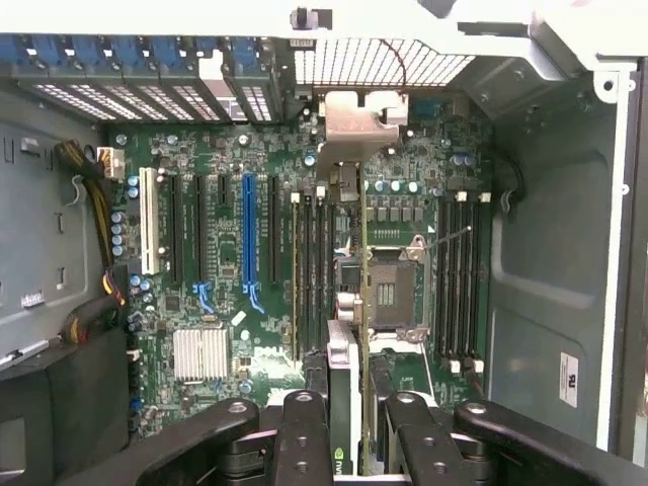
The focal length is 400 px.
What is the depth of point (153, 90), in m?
0.243
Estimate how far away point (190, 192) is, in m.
0.332
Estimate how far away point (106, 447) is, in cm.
29.1
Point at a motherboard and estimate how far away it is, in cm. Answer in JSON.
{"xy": [237, 247], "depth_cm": 33.7}
